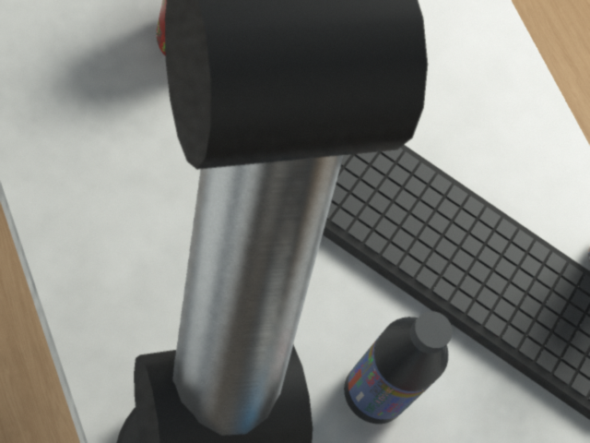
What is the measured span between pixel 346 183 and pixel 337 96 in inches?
21.84

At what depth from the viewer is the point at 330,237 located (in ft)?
3.496

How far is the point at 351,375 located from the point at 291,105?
0.505 meters

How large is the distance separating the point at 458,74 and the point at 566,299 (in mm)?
266

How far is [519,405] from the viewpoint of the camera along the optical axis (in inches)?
40.96

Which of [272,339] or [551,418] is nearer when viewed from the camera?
[272,339]

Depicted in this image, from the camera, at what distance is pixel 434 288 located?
3.459 ft

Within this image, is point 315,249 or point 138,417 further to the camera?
point 138,417

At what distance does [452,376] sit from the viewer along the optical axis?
1.038m

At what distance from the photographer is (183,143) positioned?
0.574 meters

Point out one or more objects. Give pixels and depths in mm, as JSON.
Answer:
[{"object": "keyboard", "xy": [468, 266], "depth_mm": 1073}]

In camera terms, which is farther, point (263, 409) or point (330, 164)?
point (263, 409)

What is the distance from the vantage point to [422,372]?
0.898 metres

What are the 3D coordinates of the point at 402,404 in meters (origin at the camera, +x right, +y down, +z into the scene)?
(0.090, 0.153, 0.953)

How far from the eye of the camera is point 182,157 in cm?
107.5

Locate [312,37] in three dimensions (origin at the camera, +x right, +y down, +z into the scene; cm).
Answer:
(0.8, -8.4, 51.9)

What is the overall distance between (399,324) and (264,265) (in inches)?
12.08

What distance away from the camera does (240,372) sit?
706 millimetres
